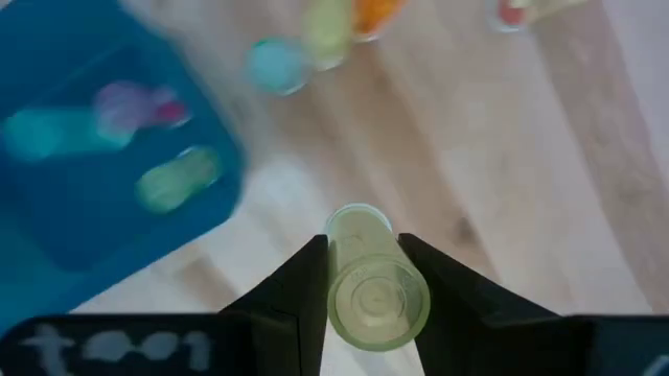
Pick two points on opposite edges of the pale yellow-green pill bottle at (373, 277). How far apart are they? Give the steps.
Physical span ≈ 2.2 cm
Edge pixels: (328, 278), (423, 277)
Apparent span = √((423 − 328)² + (278 − 277)²) = 95 px
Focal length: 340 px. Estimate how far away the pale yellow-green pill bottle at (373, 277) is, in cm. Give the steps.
Distance from the camera = focal length × physical span / apparent span = 340 × 2.2 / 95 = 7.9 cm
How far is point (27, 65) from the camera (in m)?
0.200
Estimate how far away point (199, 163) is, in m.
0.209
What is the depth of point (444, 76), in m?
0.216
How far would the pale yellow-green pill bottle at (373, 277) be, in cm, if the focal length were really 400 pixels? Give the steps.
Distance from the camera = focal length × physical span / apparent span = 400 × 2.2 / 95 = 9.3 cm
